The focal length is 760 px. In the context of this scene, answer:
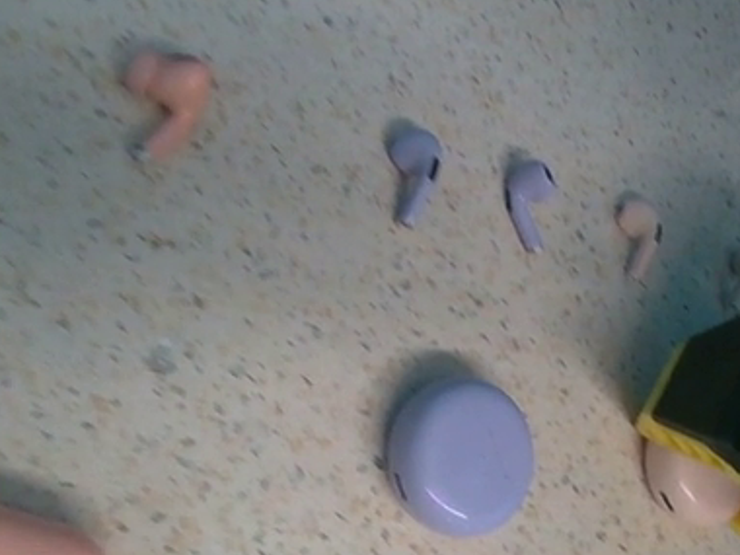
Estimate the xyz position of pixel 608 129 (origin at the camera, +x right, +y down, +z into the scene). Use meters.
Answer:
(0.099, -0.061, 0.312)

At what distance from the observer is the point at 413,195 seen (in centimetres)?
24.7

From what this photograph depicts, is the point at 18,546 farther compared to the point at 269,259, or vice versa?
the point at 269,259

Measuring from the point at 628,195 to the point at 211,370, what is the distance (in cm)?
19.0

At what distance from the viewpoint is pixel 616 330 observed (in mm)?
292

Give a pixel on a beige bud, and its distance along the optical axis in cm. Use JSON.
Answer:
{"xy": [639, 232], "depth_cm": 29.8}

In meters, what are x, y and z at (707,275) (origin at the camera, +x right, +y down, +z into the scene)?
(0.149, -0.001, 0.326)

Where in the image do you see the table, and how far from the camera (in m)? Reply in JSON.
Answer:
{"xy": [187, 372], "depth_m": 0.209}

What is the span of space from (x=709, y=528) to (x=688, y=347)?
88 millimetres

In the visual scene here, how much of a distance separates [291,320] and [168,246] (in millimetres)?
41

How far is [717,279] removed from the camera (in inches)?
12.96

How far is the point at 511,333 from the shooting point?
0.874 ft

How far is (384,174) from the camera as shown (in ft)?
0.83

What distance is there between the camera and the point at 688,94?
0.34m

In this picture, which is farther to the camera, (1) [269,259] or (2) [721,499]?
(2) [721,499]

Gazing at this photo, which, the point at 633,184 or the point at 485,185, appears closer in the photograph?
the point at 485,185

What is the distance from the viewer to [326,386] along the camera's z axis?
228 mm

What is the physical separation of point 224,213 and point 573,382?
0.460ft

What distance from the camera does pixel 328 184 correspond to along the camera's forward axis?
24.3cm

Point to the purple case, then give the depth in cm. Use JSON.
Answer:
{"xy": [460, 456], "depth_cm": 22.2}
